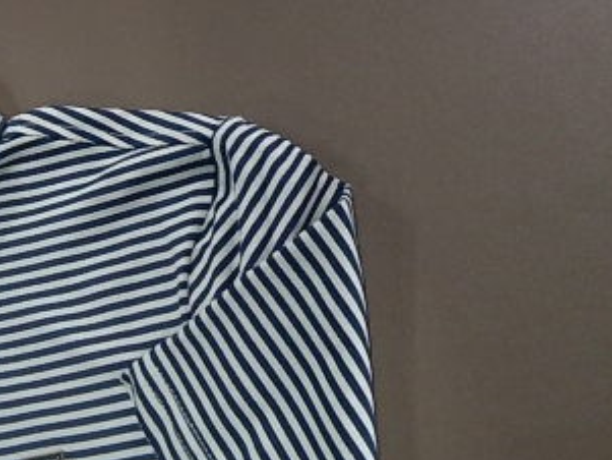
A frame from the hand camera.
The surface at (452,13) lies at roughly 360 millimetres from the camera.
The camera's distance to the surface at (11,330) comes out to 400 millimetres.
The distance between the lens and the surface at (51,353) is 391 millimetres.
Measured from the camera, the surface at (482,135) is 347 millimetres away.
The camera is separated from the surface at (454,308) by 339 millimetres.
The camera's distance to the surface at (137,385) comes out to 372 millimetres.
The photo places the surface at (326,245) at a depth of 350 millimetres.
